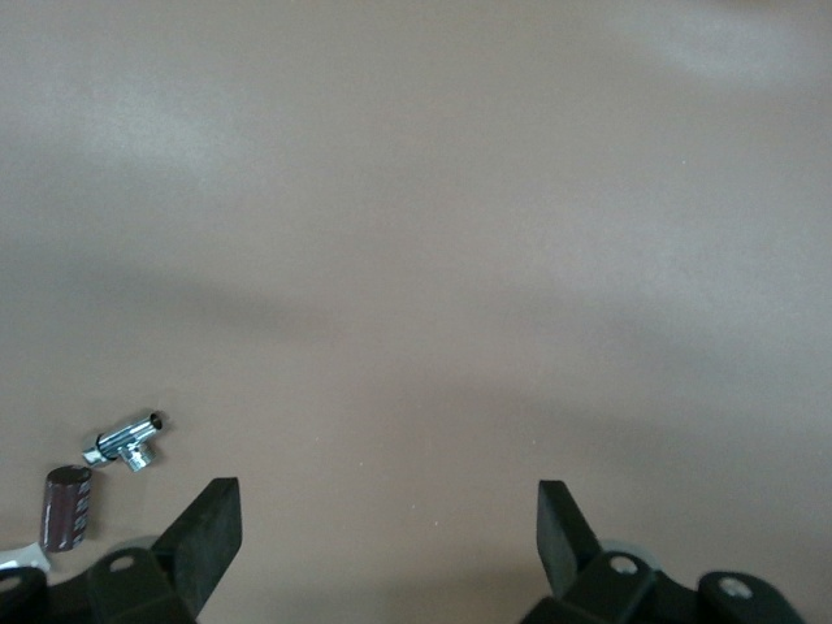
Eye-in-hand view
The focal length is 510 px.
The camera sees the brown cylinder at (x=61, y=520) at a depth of 39.4 cm.
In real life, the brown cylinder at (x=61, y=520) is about 6.5 cm long.
